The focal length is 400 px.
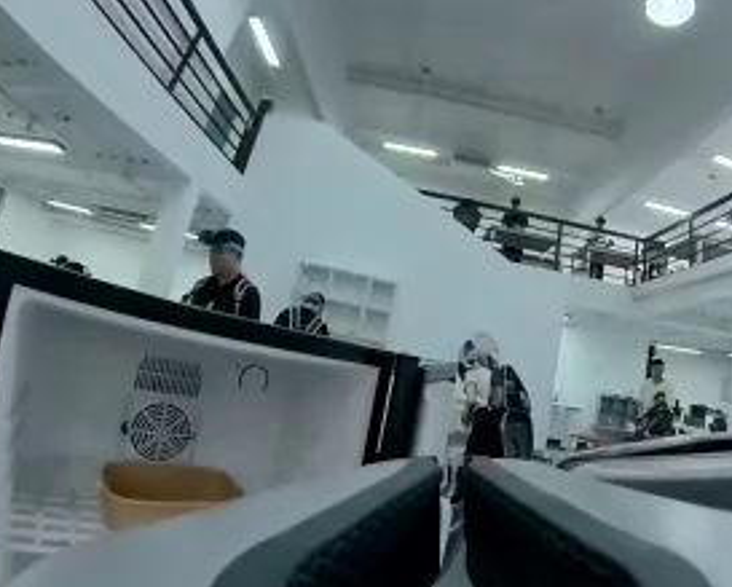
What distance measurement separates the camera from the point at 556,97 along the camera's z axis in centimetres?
463.2

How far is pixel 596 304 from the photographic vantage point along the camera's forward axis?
520.1 cm

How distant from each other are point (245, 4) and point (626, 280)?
6350mm

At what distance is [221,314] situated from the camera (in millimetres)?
390

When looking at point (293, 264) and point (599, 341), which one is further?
point (599, 341)

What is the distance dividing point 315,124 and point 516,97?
108.86 inches

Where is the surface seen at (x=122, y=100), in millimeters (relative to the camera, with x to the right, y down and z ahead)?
(-1844, -1362, 2671)

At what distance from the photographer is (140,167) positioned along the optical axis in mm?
3837

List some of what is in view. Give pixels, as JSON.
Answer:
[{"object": "container", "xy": [167, 494]}]

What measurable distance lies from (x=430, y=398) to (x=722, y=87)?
18.190 ft

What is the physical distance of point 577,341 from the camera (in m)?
5.383

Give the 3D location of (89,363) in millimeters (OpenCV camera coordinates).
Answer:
(-358, 93, 494)

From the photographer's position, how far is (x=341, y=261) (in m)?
4.211

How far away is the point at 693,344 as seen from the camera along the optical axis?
482.8 cm

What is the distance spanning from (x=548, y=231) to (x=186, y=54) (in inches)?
209.18

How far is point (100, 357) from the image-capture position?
502 mm

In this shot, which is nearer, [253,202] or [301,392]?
[301,392]
